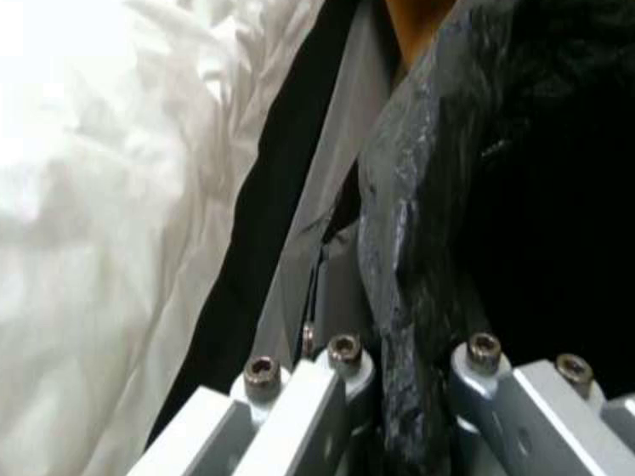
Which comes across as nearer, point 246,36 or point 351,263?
point 351,263

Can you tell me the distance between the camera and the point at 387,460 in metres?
0.09

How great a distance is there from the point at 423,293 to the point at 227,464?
0.05 metres

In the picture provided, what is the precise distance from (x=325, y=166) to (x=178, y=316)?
400mm

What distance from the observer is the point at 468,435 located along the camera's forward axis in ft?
0.30

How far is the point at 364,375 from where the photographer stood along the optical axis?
0.10 meters

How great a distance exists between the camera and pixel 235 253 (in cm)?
53.6

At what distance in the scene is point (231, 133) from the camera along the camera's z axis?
1.590 feet

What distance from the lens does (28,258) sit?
0.29 meters

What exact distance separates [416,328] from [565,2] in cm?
10.1

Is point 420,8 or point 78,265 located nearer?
point 78,265

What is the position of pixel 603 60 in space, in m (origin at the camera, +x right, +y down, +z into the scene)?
(0.105, -0.049, 0.143)

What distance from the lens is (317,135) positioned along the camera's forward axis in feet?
2.50

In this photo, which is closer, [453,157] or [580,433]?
[580,433]

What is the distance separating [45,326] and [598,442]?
1.060 feet

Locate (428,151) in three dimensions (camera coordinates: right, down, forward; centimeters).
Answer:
(2.9, -1.7, 10.7)

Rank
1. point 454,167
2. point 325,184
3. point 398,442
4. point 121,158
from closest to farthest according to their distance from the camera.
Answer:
point 398,442
point 454,167
point 121,158
point 325,184

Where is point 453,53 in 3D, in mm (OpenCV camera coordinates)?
(40, -40, 118)

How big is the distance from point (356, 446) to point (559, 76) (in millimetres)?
124

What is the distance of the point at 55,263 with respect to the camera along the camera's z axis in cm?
30.3

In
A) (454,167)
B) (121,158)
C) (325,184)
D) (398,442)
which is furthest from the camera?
(325,184)

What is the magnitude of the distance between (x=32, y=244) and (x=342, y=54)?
0.73 meters

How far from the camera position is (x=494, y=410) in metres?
0.09
